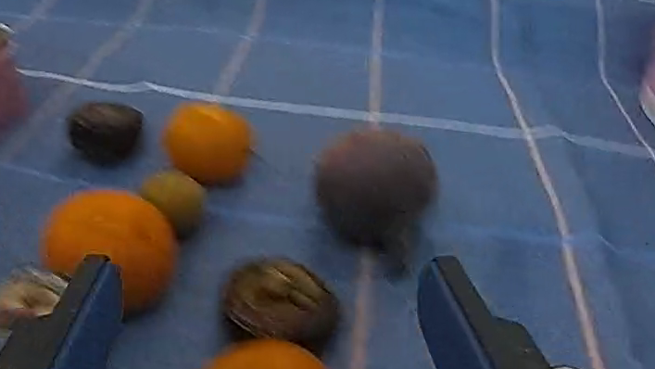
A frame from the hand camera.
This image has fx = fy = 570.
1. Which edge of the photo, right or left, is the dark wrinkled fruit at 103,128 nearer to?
Left.
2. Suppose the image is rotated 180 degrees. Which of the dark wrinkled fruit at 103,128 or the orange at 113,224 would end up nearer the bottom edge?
The dark wrinkled fruit.
